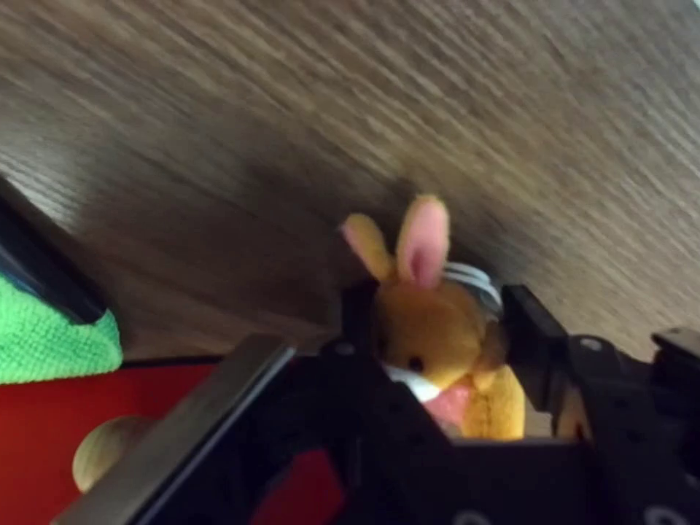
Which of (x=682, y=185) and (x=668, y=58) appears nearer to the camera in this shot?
(x=668, y=58)

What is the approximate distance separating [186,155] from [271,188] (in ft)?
0.08

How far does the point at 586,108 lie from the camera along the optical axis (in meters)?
0.14

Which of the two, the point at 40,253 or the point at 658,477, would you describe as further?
the point at 40,253

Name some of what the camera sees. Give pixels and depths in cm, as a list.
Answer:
- brown toy [427,336]: 14.5 cm

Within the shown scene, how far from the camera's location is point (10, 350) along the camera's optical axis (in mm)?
165

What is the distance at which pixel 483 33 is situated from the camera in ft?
0.40

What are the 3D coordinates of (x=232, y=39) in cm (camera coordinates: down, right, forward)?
(-5.0, -2.6, 11.9)

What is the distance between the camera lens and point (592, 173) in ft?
0.50

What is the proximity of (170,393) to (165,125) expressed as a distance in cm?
8.8

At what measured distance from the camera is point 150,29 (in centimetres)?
11.6

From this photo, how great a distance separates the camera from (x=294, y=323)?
180 mm

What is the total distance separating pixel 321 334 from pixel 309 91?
8.6 centimetres

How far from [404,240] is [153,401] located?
9.5 cm

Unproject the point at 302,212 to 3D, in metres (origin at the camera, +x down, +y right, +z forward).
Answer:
(-0.014, -0.013, 0.151)

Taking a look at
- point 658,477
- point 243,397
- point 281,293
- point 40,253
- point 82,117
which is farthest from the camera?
point 281,293

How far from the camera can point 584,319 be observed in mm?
191

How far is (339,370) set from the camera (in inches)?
4.52
